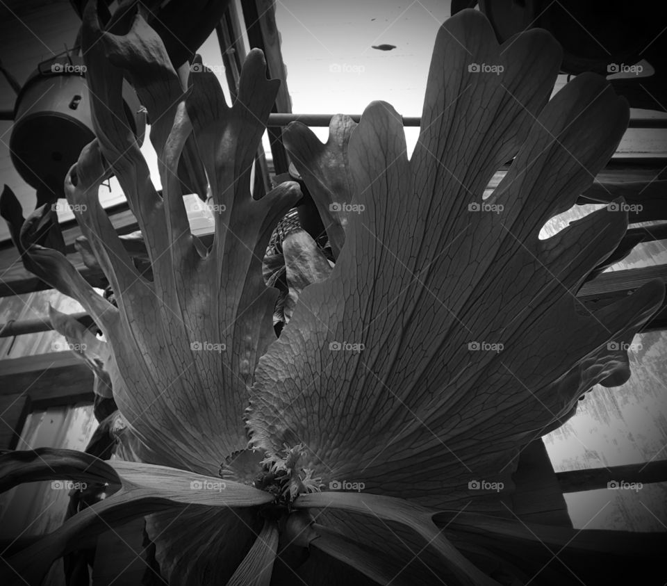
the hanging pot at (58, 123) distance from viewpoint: 1.49 m
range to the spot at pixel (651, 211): 1.28 m
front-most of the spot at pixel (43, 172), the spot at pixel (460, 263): The spot at pixel (460, 263)
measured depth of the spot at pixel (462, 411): 0.89 m
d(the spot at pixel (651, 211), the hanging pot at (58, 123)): 0.93 m
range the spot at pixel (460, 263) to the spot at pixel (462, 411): 0.15 m
